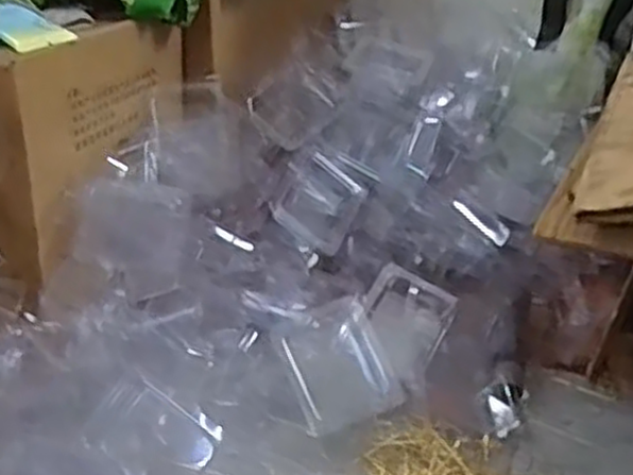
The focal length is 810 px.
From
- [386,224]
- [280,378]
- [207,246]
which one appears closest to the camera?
[280,378]

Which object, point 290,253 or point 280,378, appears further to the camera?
point 290,253

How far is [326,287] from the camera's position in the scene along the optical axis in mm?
751

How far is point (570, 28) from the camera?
0.972 metres

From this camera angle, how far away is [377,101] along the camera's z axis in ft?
2.690

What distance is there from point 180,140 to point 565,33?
453 mm

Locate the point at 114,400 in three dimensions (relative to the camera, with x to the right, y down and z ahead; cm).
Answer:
(-14.0, 11.3, 54.2)

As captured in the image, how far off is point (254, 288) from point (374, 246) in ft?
0.418

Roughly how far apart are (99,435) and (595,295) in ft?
1.555

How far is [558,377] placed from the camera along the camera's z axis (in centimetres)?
74.6

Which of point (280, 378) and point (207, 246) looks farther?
point (207, 246)

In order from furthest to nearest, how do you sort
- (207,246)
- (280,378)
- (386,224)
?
(386,224) > (207,246) > (280,378)

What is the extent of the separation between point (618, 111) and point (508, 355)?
0.211 metres

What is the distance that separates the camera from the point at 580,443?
2.186 ft

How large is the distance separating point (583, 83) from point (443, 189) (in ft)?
0.782

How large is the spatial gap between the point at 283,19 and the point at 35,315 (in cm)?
48.4

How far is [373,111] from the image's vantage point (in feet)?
2.681

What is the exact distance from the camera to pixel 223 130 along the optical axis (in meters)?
0.796

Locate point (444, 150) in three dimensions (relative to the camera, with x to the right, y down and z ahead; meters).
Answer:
(0.117, -0.081, 0.823)

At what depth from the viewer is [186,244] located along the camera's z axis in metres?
0.690

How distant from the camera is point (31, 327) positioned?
0.648m

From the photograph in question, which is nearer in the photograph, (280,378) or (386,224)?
(280,378)

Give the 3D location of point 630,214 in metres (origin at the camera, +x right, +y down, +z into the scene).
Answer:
(0.187, -0.012, 0.544)
